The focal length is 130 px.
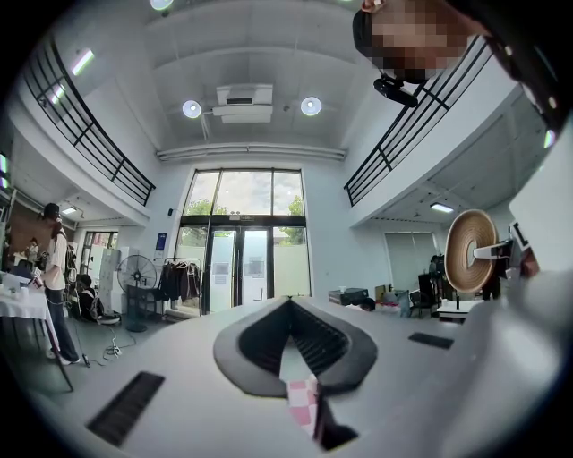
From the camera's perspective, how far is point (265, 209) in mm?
3693

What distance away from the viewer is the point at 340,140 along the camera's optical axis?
142.87 inches

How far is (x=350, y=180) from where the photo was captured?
3.506m

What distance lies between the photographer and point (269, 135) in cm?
408.3

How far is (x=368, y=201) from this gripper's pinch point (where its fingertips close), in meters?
3.252

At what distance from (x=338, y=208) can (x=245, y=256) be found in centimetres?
280.8

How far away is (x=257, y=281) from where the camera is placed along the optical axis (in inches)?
121.07

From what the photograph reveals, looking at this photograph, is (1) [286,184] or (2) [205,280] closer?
(2) [205,280]

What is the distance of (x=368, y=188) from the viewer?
2984 millimetres

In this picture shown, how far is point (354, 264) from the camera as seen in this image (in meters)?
3.177

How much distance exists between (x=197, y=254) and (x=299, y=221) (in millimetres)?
2851

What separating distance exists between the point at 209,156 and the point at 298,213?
3.434 meters

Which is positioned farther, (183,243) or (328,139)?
(328,139)

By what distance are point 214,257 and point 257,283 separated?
1263mm

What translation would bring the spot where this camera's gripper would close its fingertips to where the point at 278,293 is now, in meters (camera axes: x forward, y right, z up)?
(2.909, -0.187, -1.464)

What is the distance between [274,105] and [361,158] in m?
2.988

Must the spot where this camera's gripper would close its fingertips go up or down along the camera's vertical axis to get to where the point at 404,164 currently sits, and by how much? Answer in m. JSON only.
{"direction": "up", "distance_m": 1.163}

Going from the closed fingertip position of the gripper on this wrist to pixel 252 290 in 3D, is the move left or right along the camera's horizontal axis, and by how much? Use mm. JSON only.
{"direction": "left", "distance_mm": 824}

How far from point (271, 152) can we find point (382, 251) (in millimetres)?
4443

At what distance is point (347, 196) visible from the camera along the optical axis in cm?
381.0

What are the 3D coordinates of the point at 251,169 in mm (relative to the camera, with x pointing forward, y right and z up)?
(4107, -1151, 1982)

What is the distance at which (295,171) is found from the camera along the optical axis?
425.5 cm

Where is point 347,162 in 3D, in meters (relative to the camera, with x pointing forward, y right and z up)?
(3.779, 1.934, 2.142)

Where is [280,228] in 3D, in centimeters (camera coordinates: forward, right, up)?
(355.7, -15.3, 4.0)

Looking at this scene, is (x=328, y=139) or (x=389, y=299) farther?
(x=328, y=139)
